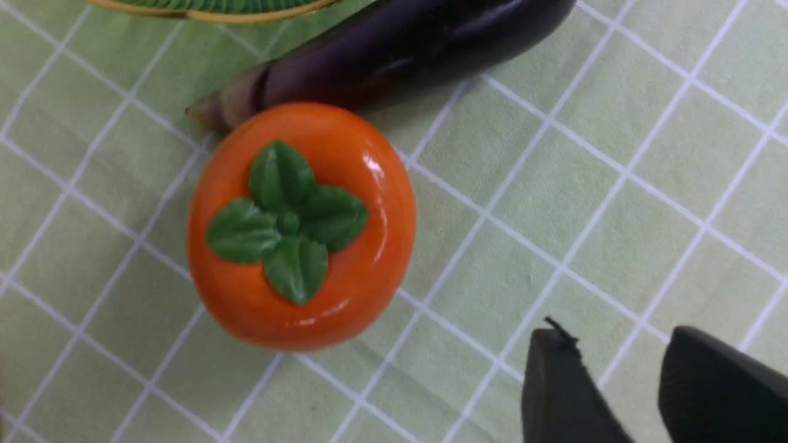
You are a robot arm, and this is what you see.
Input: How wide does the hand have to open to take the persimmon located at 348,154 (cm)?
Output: 7.4 centimetres.
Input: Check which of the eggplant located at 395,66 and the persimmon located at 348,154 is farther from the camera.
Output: The eggplant.
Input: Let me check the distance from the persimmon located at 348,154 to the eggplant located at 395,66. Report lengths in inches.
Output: 1.9 inches.
